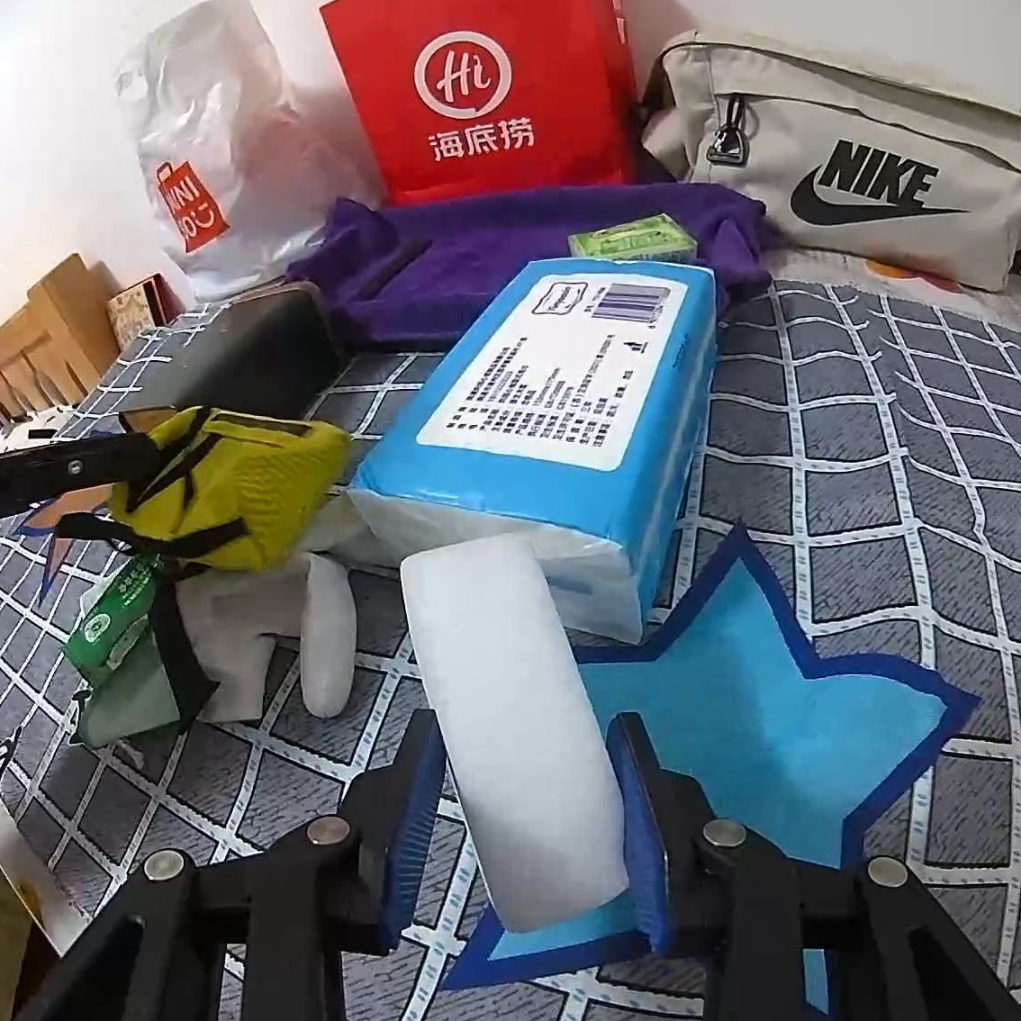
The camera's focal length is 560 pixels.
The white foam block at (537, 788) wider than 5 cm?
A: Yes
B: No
B
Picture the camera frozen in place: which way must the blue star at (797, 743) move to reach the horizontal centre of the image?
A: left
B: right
A
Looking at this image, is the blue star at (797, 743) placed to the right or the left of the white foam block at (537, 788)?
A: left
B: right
B
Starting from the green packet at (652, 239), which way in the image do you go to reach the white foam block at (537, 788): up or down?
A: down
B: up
A
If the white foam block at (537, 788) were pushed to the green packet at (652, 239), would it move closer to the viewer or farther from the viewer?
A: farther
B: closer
A
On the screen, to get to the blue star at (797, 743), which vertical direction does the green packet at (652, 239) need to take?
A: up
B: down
B
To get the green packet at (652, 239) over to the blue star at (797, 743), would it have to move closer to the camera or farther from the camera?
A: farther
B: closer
B
